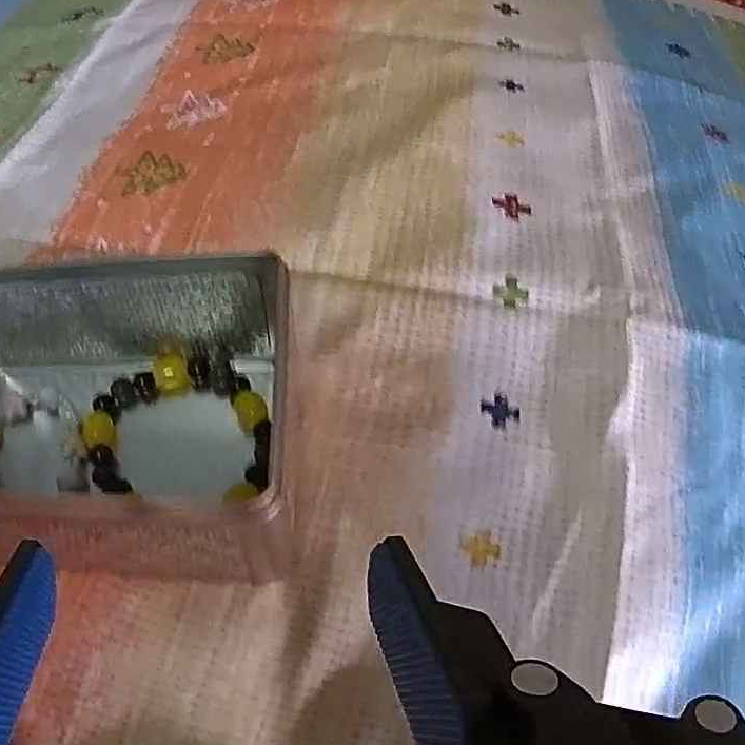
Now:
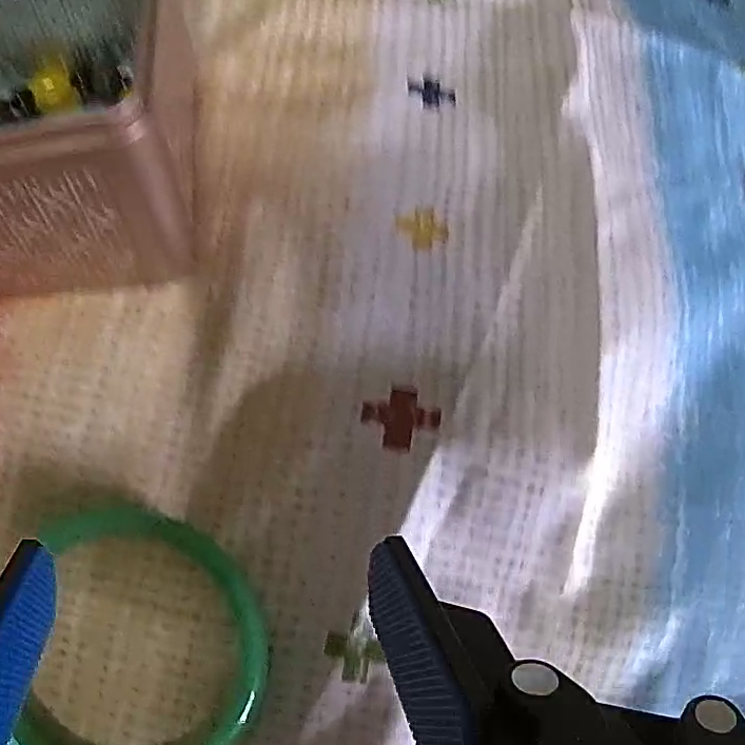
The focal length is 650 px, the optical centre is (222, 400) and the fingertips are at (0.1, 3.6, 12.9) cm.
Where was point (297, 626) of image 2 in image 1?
out of view
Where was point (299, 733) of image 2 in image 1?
out of view
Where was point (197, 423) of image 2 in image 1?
[286, 699]
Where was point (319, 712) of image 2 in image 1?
out of view
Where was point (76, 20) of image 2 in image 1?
[199, 322]
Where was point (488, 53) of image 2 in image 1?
[552, 366]
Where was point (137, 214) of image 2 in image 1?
[257, 543]
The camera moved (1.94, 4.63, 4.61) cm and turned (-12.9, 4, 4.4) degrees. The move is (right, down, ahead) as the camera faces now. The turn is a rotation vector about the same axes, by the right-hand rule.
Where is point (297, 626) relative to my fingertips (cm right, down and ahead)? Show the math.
Match in image 1: out of view, so can't triangulate
Estimated depth: about 14.8 cm
Right of the camera: about 1.8 cm
Down from the camera: about 5.4 cm
Offset = (right, down, depth) - fingertips = (1.8, 5.4, 14.8) - (0.1, 3.6, 12.9) = (1.7, 1.8, 1.9) cm
Would closing now pinch that exact spot? no
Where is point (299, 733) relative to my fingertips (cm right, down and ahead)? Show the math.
Match in image 1: out of view, so can't triangulate
Estimated depth: about 13.7 cm
Right of the camera: about 1.8 cm
Down from the camera: about 7.8 cm
Offset = (right, down, depth) - fingertips = (1.8, 7.8, 13.7) - (0.1, 3.6, 12.9) = (1.7, 4.2, 0.8) cm
Would closing now pinch that exact spot? no
